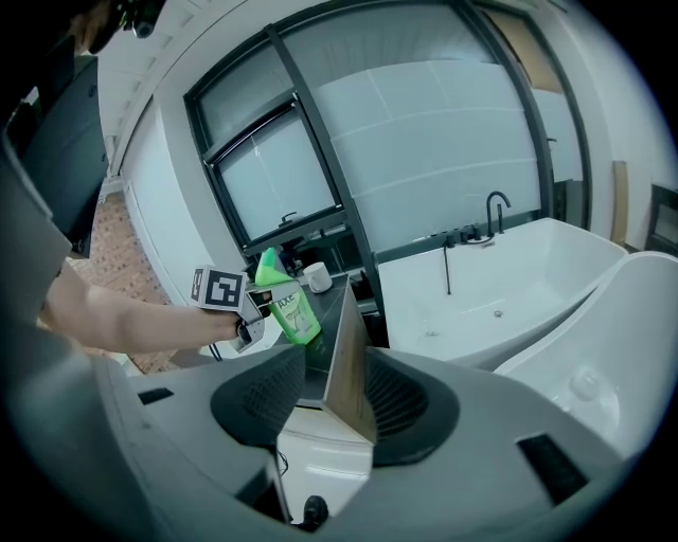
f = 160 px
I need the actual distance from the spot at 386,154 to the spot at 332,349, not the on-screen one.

1068 mm.

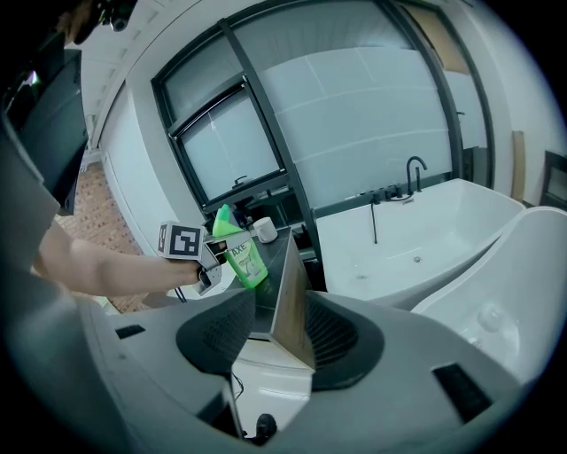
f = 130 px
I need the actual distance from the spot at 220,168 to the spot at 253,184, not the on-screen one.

366 mm.

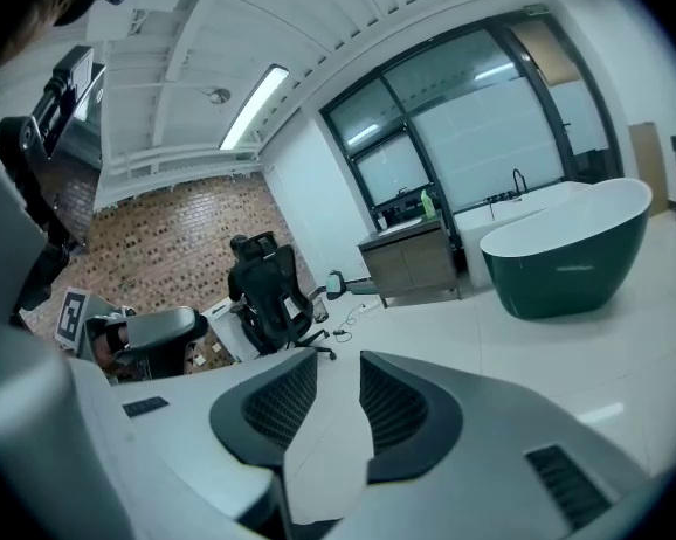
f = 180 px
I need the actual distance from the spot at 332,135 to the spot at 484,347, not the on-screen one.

2814 mm.

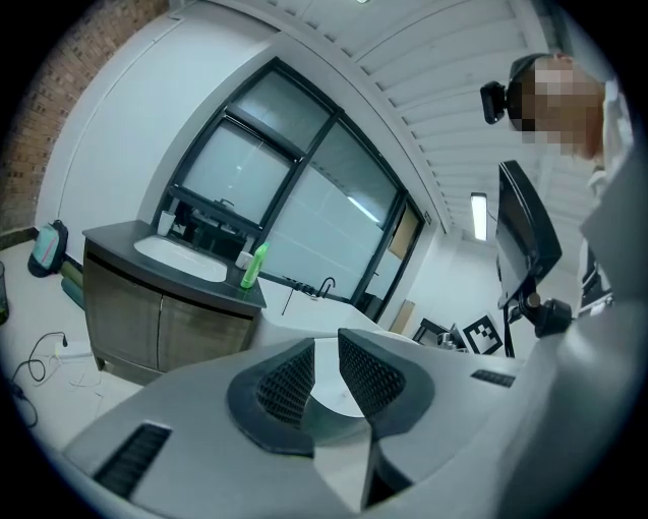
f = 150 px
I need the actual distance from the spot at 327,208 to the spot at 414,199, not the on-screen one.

1764 mm.

